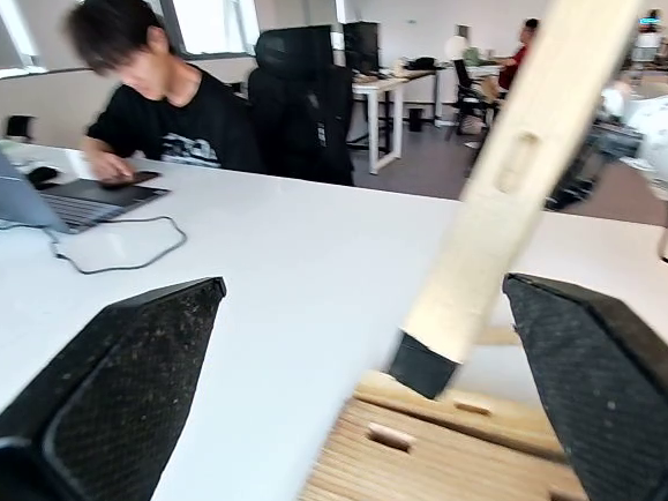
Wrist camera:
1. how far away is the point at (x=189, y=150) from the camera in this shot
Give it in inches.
Approx. 40.0 inches
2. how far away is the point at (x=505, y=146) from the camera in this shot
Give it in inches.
Approx. 6.6 inches
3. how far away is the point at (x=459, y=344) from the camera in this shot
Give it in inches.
Approx. 6.9 inches
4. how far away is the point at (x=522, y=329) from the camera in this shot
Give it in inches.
Approx. 3.4 inches
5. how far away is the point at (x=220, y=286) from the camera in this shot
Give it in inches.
Approx. 4.0 inches
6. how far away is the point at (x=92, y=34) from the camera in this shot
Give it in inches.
Approx. 31.3 inches
